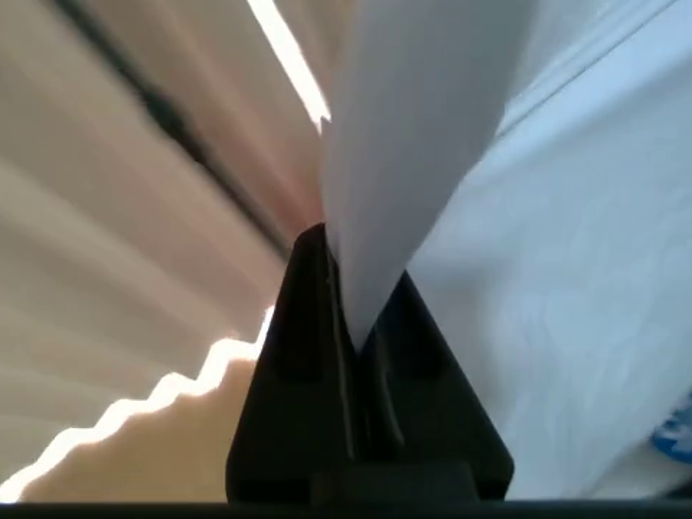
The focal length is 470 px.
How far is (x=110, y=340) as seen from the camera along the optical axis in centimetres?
94.5

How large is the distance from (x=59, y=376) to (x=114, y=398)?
19.9cm

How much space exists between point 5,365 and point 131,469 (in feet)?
1.736

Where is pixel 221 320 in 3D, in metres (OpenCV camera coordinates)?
(-0.293, 0.142, 1.072)

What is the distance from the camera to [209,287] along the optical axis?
0.968 metres

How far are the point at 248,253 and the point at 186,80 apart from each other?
401mm

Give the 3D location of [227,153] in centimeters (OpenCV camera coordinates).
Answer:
(-19.8, -17.6, 75.9)

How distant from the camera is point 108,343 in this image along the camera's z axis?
94.9cm

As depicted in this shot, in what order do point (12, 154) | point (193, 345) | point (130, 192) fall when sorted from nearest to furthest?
point (12, 154), point (130, 192), point (193, 345)

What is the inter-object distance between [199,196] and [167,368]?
0.544m

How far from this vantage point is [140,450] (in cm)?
124.2

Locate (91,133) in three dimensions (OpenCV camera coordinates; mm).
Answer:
(-353, -176, 617)

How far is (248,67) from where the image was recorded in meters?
0.650

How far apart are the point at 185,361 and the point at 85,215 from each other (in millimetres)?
578

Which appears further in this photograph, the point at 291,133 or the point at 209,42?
the point at 291,133

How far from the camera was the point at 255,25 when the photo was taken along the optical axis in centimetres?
59.2

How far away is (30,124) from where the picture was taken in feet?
1.830

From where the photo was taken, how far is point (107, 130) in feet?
2.053

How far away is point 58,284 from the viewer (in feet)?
2.558

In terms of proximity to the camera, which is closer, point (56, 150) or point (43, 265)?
point (56, 150)

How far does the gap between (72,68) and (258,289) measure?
25.36 inches

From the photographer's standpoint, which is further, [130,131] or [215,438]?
[215,438]

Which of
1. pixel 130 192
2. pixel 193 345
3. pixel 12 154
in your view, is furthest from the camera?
pixel 193 345
